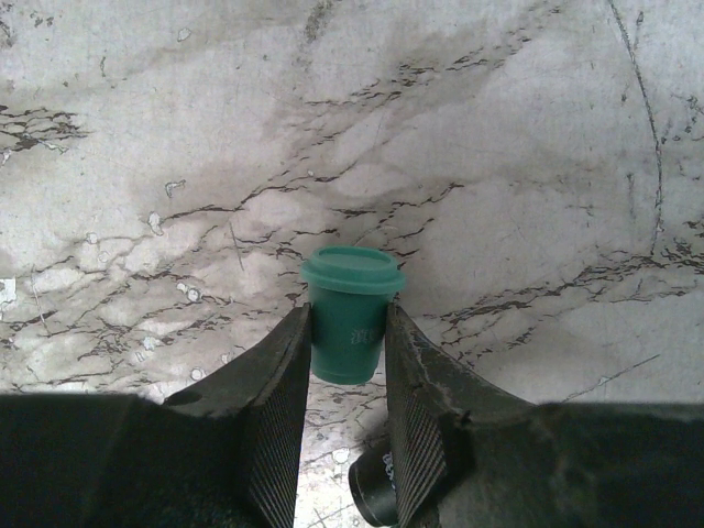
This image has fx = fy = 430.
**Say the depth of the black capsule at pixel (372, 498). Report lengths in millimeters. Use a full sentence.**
In camera coordinates, the black capsule at pixel (372, 498) has a depth of 151 mm.

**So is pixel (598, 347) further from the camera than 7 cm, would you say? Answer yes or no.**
Yes

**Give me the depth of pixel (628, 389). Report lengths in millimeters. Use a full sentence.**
The range from the camera to pixel (628, 389) is 168 mm.

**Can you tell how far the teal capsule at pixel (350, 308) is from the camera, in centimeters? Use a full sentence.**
The depth of the teal capsule at pixel (350, 308) is 13.6 cm.

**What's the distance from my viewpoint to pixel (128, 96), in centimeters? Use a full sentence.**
In camera coordinates, pixel (128, 96) has a depth of 17.3 cm.

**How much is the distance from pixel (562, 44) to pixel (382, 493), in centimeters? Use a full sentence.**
The actual distance between pixel (562, 44) and pixel (382, 493) is close to 18.1 cm.

